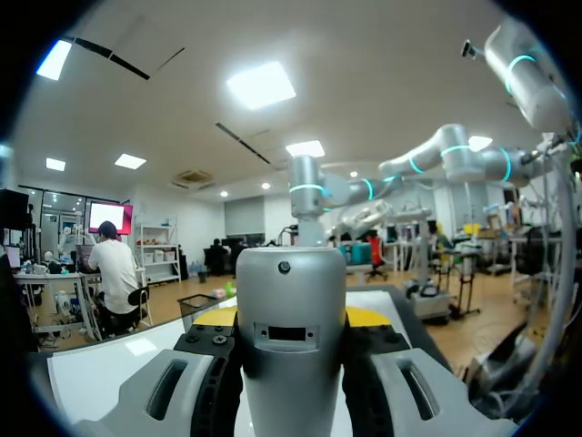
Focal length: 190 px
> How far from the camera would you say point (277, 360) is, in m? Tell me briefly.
Maybe 0.07 meters.
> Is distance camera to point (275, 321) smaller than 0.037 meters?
No
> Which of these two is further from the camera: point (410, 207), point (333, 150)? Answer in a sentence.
Point (333, 150) is deeper.
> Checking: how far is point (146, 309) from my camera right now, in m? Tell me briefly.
1.23 meters or so.
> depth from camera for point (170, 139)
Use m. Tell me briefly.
Estimated at 2.35 meters.
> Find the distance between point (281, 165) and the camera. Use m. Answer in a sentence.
I'd say 4.01 meters.
